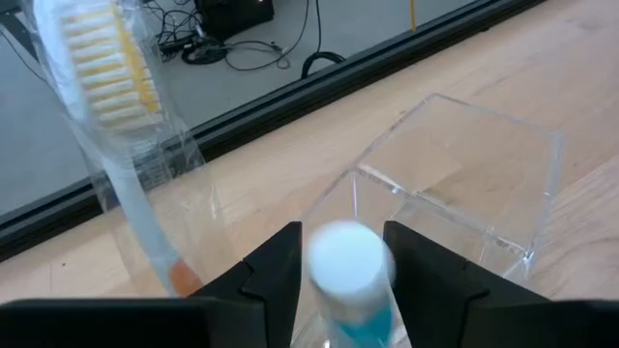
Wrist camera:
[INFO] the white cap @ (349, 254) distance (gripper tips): 3 cm
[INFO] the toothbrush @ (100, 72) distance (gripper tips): 8 cm
